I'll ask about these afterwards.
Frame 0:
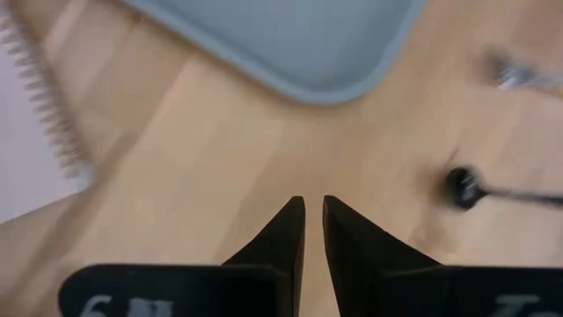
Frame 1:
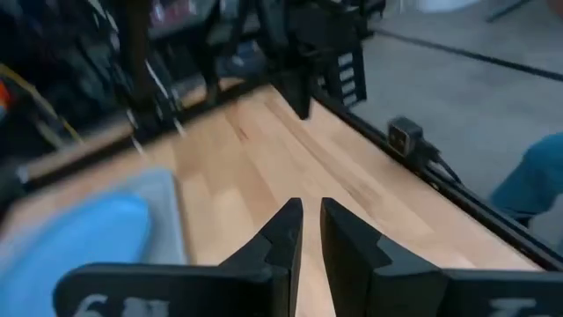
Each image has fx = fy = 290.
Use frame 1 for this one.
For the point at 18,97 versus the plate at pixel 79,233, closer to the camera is the plate at pixel 79,233.
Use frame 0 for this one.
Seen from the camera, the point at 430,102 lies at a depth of 0.259 meters.
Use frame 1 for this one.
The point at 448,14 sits 2.776 meters from the camera.
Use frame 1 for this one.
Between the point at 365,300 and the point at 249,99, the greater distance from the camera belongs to the point at 249,99.
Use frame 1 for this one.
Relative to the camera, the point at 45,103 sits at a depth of 2.360 meters.
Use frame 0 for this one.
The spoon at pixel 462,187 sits 0.247 meters from the camera.
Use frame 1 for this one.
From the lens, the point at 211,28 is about 1.120 meters away.
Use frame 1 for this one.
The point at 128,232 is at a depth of 0.480 meters.
